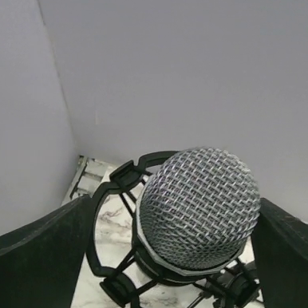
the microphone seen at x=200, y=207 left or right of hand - Right.
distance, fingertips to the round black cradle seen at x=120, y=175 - 5cm.
